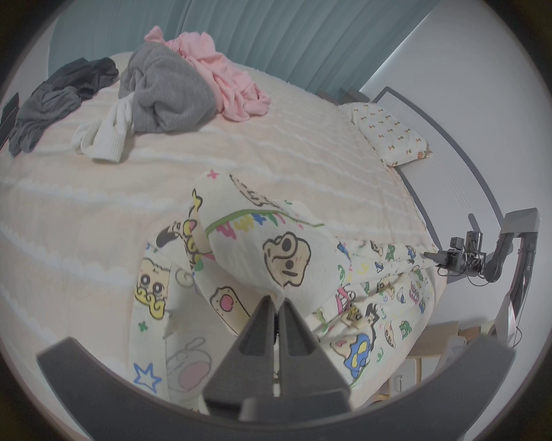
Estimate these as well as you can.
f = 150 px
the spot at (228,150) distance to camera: 8.1 in
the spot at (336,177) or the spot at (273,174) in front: The spot at (273,174)
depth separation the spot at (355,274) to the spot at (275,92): 13.0 in
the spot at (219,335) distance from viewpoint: 4.0 in
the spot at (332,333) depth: 4.6 in
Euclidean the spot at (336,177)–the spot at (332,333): 11.6 in
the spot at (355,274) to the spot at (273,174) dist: 7.0 in
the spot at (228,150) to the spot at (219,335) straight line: 9.0 in
